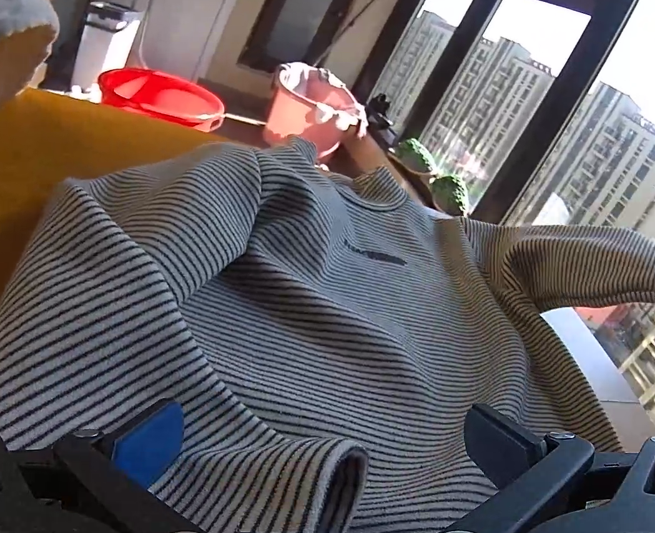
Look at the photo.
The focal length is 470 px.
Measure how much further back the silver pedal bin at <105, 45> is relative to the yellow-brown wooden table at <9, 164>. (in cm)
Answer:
126 cm
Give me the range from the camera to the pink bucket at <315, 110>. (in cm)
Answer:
181 cm
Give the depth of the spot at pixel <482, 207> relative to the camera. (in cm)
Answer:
142 cm
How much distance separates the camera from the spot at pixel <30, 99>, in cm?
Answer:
31 cm
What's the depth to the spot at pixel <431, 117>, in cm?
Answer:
187 cm
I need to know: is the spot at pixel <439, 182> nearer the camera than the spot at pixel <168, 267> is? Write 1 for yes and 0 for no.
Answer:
0
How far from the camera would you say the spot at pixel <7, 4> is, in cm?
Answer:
20 cm
